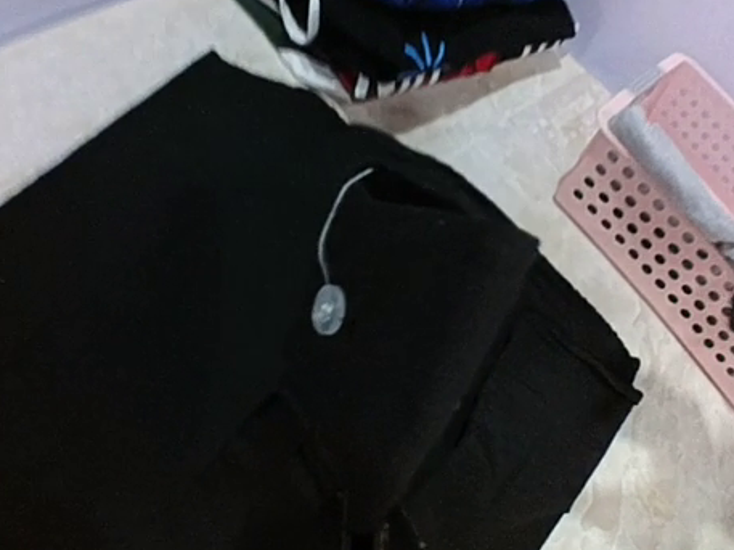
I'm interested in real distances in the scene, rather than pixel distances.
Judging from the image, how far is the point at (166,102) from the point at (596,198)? 304 mm
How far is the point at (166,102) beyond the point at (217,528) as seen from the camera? 101 mm
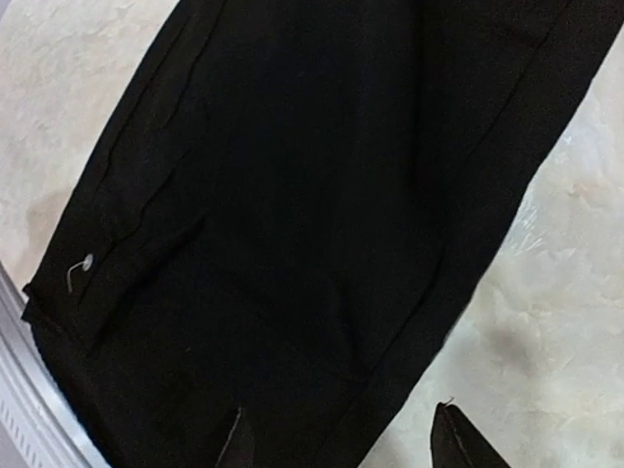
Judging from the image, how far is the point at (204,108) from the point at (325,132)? 82 mm
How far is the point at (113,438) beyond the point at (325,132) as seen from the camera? 40 mm
